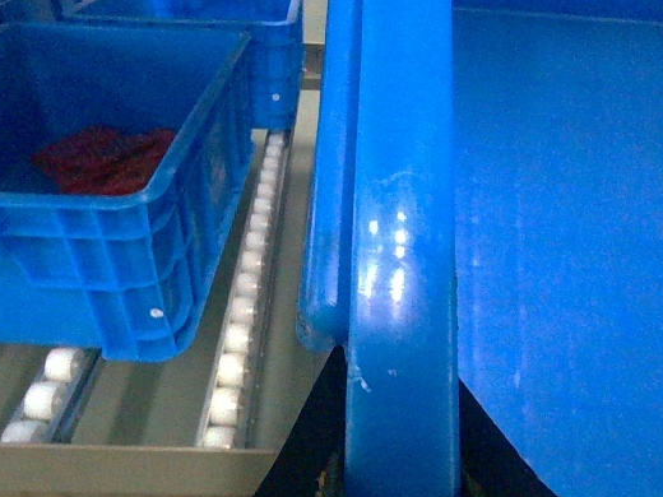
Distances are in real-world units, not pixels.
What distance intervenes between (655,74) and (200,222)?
0.38 meters

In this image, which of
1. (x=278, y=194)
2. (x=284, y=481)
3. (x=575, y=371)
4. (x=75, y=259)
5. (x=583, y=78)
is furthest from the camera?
(x=278, y=194)

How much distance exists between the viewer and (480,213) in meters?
0.25

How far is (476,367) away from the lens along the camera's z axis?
230 millimetres

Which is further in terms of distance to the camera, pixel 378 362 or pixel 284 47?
pixel 284 47

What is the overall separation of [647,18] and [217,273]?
1.540ft

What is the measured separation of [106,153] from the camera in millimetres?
689

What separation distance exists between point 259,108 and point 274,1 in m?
0.35

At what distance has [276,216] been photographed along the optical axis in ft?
2.26

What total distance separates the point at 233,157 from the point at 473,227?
1.413 ft

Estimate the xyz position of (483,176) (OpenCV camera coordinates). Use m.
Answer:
(0.076, -0.036, 0.255)

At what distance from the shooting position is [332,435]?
74mm

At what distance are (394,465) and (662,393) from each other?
8.45 inches

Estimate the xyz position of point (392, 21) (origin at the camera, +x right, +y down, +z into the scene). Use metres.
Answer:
(0.010, -0.036, 0.082)

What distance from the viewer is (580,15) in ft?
0.88

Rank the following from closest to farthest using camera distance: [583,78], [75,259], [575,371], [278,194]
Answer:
[575,371] → [583,78] → [75,259] → [278,194]

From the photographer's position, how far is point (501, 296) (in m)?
0.23

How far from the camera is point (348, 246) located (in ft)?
0.28

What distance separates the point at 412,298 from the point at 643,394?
0.20m

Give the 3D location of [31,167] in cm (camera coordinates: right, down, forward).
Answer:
(-41.2, -11.2, 70.7)

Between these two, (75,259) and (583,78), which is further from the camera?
(75,259)

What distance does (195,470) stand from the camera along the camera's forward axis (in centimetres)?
39.6
